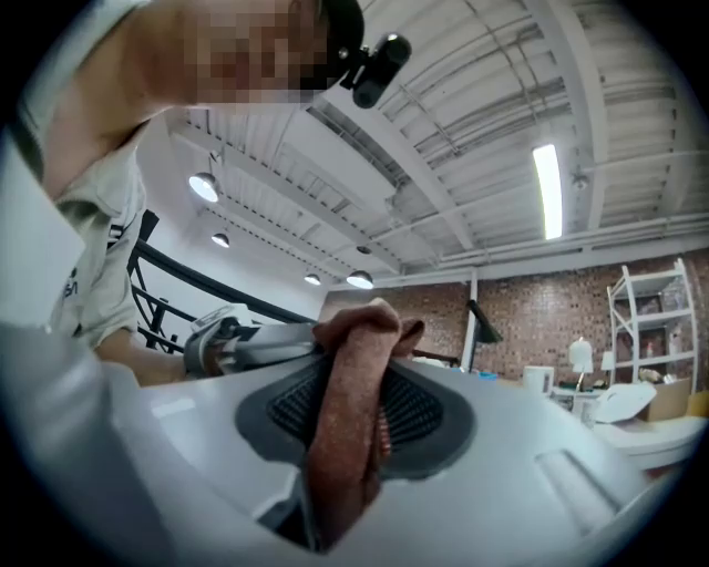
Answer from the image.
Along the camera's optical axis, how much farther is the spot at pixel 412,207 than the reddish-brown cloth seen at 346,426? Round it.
approx. 240 centimetres

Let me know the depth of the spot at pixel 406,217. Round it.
approx. 259 centimetres

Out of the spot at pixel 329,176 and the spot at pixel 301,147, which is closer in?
the spot at pixel 301,147

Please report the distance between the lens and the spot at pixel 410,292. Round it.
approx. 384 centimetres

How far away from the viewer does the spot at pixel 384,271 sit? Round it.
approx. 487 centimetres

